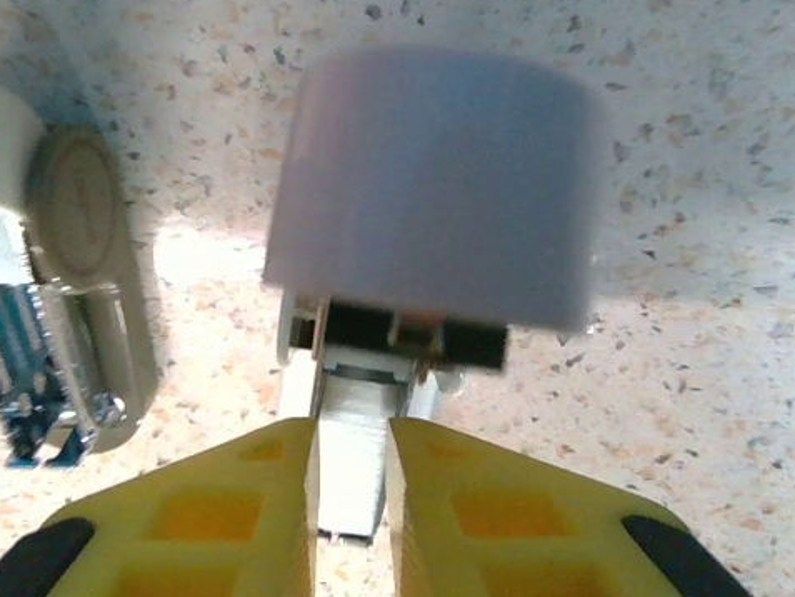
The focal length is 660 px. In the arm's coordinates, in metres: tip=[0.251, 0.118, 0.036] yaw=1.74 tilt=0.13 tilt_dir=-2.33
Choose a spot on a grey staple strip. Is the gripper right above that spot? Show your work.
Grey staple strip: at (355, 454)
Going straight down, the gripper lands at: (354, 433)
Offset right in the picture ≈ 0.000 m
Offset up in the picture ≈ -0.004 m
Picture right, in the arm's axes = (cos(yaw), sin(yaw)) = (cos(1.74), sin(1.74)) = (-0.168, 0.986)
Picture up, in the arm's axes = (-sin(yaw), cos(yaw)) = (-0.986, -0.168)
Move = offset right × picture right + offset up × picture up = 0.000 × (-0.168, 0.986) + (-0.004) × (-0.986, -0.168) = (0.004, 0.001) m
Goal = tip + move = (0.251, 0.118) + (0.004, 0.001) = (0.255, 0.119) m
Distance to move = √(0.004² + 0.001²) = 0.004 m
Lined up (within 0.02 m)? 0.004 < 0.02, so yes
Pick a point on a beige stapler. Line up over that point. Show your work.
Beige stapler: at (57, 302)
Going straight down, the gripper lands at: (354, 433)
Offset right in the picture ≈ -0.046 m
Offset up in the picture ≈ 0.017 m
Picture right, in the arm's axes = (cos(yaw), sin(yaw)) = (cos(1.74), sin(1.74)) = (-0.168, 0.986)
Picture up, in the arm's axes = (-sin(yaw), cos(yaw)) = (-0.986, -0.168)
Move = offset right × picture right + offset up × picture up = -0.046 × (-0.168, 0.986) + 0.017 × (-0.986, -0.168) = (-0.009, -0.048) m
Goal = tip + move = (0.251, 0.118) + (-0.009, -0.048) = (0.242, 0.070) m
Distance to move = √((-0.009)² + (-0.048)²) = 0.049 m
Already lined up (within 0.02 m)? 0.049 ≥ 0.02, so no
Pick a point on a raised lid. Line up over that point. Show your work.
Raised lid: at (432, 185)
Going straight down, the gripper lands at: (354, 433)
Offset right in the picture ≈ 0.010 m
Offset up in the picture ≈ 0.040 m
Picture right, in the arm's axes = (cos(yaw), sin(yaw)) = (cos(1.74), sin(1.74)) = (-0.168, 0.986)
Picture up, in the arm's axes = (-sin(yaw), cos(yaw)) = (-0.986, -0.168)
Move = offset right × picture right + offset up × picture up = 0.010 × (-0.168, 0.986) + 0.040 × (-0.986, -0.168) = (-0.041, 0.003) m
Goal = tip + move = (0.251, 0.118) + (-0.041, 0.003) = (0.210, 0.121) m
Distance to move = √((-0.041)² + 0.003²) = 0.041 m
Already lined up (within 0.02 m)? 0.041 ≥ 0.02, so no
